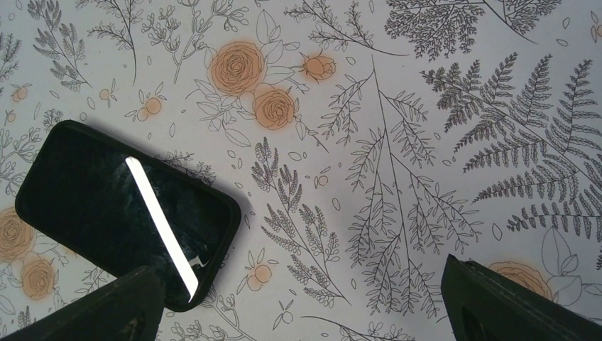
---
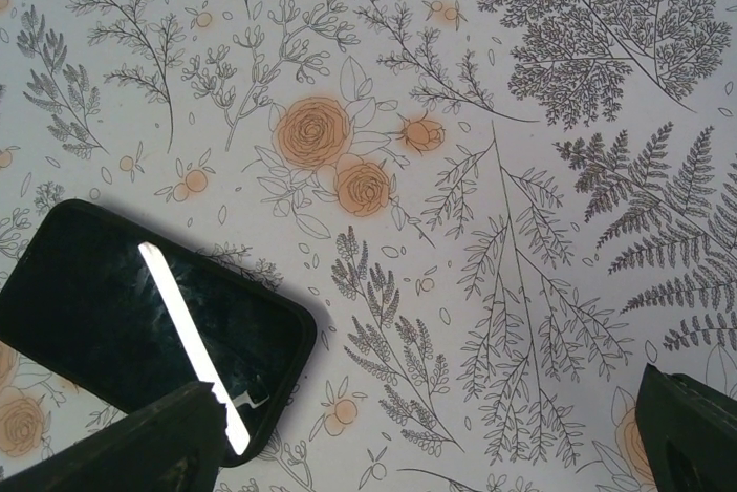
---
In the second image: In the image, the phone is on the left.
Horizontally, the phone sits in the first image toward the left.
